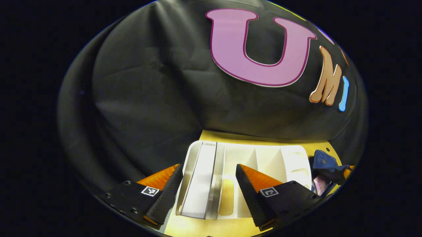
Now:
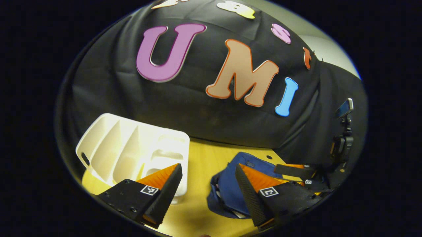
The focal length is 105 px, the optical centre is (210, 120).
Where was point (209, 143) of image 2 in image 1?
[291, 142]
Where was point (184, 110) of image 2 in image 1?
[283, 115]
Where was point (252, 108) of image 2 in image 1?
[328, 108]
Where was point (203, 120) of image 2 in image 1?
[295, 123]
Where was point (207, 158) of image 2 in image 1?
hidden
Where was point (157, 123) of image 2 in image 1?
[249, 131]
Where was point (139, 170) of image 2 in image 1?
hidden
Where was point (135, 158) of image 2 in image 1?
hidden
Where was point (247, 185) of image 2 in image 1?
on the gripper
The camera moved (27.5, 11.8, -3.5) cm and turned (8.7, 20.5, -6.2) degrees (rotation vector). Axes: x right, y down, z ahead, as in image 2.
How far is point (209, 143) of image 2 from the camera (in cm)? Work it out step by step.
Match in image 1: (291, 142)
Lens distortion: too large to triangulate
Depth ≈ 62.6 cm
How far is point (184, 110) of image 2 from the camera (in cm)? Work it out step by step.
Match in image 1: (283, 115)
Lens distortion: too large to triangulate
Depth ≈ 47.7 cm
